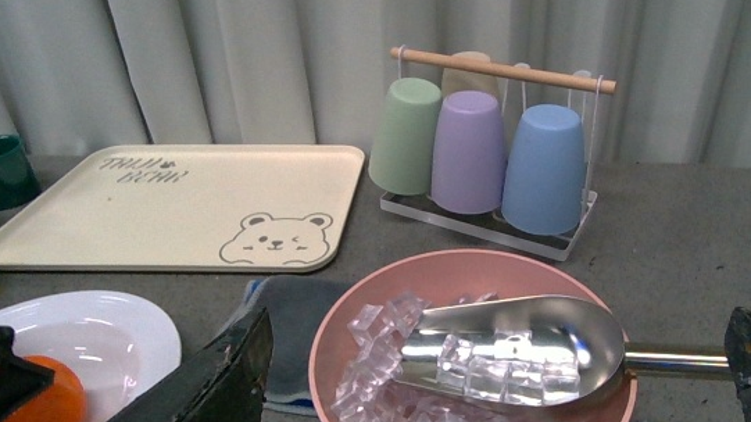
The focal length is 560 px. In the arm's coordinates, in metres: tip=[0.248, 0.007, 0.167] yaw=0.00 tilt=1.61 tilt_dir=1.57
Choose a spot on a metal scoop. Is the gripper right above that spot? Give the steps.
Metal scoop: at (511, 343)
Spot straight below the gripper: below the picture
Offset right in the picture ~ 0.031 m
Offset up in the picture ~ 0.195 m
Picture right, in the arm's axes = (cos(yaw), sin(yaw)) = (cos(0.00), sin(0.00)) = (1.000, 0.000)
Picture up, in the arm's axes = (-sin(yaw), cos(yaw)) = (0.000, 1.000)
Move = offset right * picture right + offset up * picture up = 0.031 * (1.000, 0.000) + 0.195 * (0.000, 1.000) = (0.031, 0.195) m
New position = tip + move = (0.248, 0.007) + (0.031, 0.195) = (0.279, 0.202) m
Length of the move = sqrt(0.031**2 + 0.195**2) = 0.197 m
Lined up (within 0.02 m)? 0.197 >= 0.02, so no
